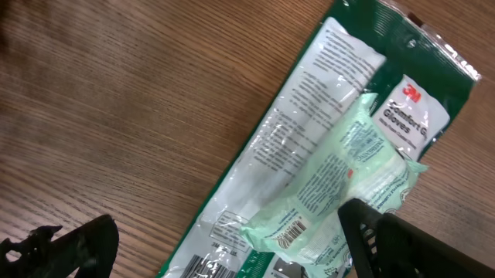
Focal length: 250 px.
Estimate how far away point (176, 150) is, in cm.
18.5
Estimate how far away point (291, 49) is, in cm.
19.0
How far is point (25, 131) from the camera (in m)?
0.17
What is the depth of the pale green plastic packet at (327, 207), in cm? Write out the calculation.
Actual span ≈ 10.3 cm
Endpoints: (282, 258), (388, 141)
Apparent span = √((388 - 282)² + (258 - 141)²) = 158 px
Depth = focal length · actual span / apparent span = 250 · 10.3 / 158 = 16.3 cm
